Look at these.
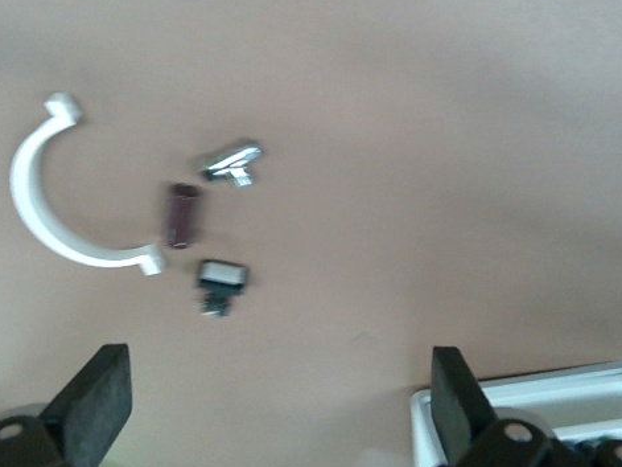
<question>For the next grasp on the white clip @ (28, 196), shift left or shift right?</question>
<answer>left</answer>
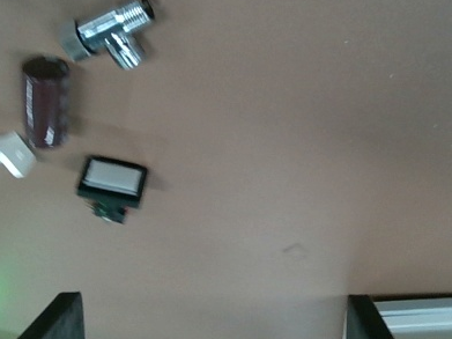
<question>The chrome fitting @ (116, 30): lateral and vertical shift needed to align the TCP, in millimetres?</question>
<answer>left by 65, then up by 123</answer>
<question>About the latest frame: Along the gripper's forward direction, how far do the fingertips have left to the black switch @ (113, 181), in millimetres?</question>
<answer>181</answer>
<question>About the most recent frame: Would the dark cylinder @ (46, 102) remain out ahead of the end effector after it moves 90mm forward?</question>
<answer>Yes.</answer>
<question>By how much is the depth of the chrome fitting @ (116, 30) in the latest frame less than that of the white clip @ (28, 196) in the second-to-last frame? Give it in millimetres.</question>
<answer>233</answer>
